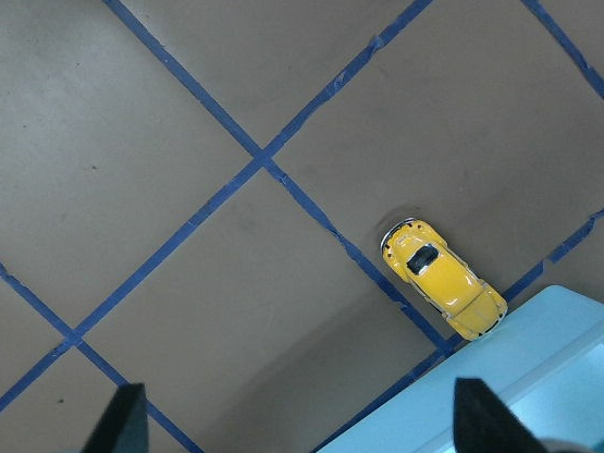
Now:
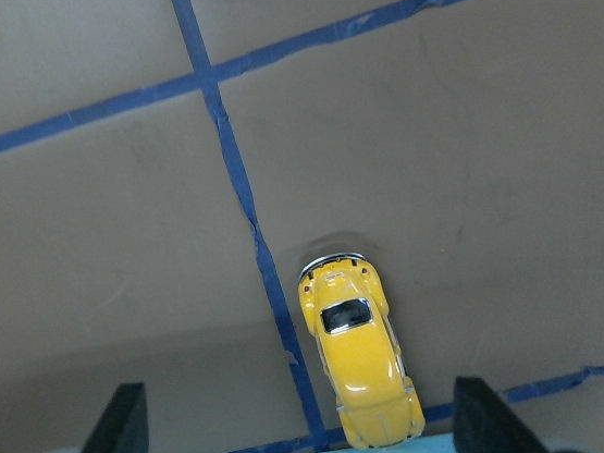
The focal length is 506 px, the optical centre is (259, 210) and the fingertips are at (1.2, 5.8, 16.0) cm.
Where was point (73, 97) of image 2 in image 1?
[186, 210]
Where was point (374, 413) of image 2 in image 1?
[471, 310]
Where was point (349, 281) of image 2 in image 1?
[413, 237]
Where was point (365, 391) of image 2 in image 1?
[458, 300]
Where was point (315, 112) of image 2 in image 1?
[339, 145]
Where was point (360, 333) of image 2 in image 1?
[437, 265]
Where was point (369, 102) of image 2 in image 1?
[369, 123]
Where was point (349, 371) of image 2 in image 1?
[442, 292]
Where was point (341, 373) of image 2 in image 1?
[438, 296]
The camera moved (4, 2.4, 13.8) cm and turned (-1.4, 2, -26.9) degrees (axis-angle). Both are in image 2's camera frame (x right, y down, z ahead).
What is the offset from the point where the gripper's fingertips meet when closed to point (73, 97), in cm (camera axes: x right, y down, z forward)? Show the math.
Same point in image 1: (186, 210)
Lens distortion: small
Corrected for the turn = (186, 210) rotated by (1.4, -2, 26.9) degrees = (179, 161)
Shift in x = 179 − 73 = 106 px
Pixels from centre = 179 − 259 = -80 px
Depth = (focal length × move right − pixels from centre × move ahead) ÷ shift = (506 × 4 − (-80) × 13.8) ÷ 106 = (2024 − (-1104)) ÷ 106 = 3128 ÷ 106 = 29.5 cm
Right of the camera = (x − centre x) × depth ÷ focal length = (73 − 259) × 29.5 ÷ 506 = -10.8 cm
Down from the camera = (y − centre y) × depth ÷ focal length = (97 − 210) × 29.5 ÷ 506 = -6.6 cm
From the fingertips = (right, down, depth) − fingertips = (-10.8, -6.6, 29.5) − (1.2, 5.8, 16.0) = (-12.0, -12.4, 13.5) cm
Is that point where the fingertips would close? no
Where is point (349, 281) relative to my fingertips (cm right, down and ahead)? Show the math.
Same point in image 1: (413, 237)
Lens distortion: small, but the shift is too small to rely on once the turn is undone
Estimated depth ≈ 28.2 cm
Right of the camera = (x − centre x) × depth ÷ focal length = (349 − 259) × 28.2 ÷ 506 = 5.0 cm
Down from the camera = (y − centre y) × depth ÷ focal length = (281 − 210) × 28.2 ÷ 506 = 4.0 cm
From the fingertips = (right, down, depth) − fingertips = (5.0, 4.0, 28.2) − (1.2, 5.8, 16.0) = (3.8, -1.8, 12.2) cm
Is that point where the fingertips would close? no
